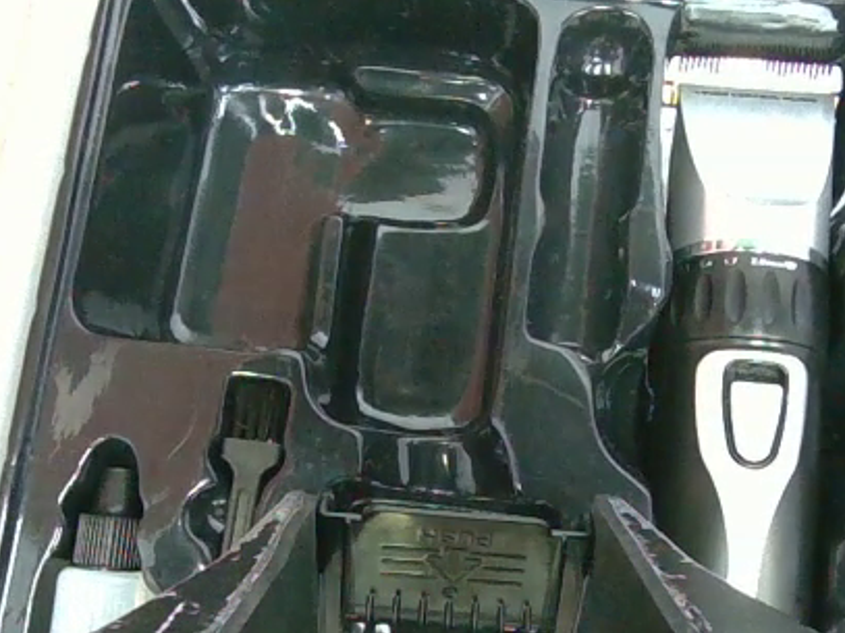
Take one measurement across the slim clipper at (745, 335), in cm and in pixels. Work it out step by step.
Physical size ≈ 3.7 cm
Edges: (656, 330), (826, 341)
Size in pixels = √((826 - 656)² + (341 - 330)²) = 170 px
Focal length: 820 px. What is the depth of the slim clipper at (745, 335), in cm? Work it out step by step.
Distance = focal length × physical size / size in pixels = 820 × 3.7 / 170 = 17.8 cm
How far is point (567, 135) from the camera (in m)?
0.192
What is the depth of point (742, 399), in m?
0.175
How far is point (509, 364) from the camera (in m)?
0.180
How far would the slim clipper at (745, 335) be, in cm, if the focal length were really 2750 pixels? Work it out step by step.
Distance = focal length × physical size / size in pixels = 2750 × 3.7 / 170 = 59.9 cm
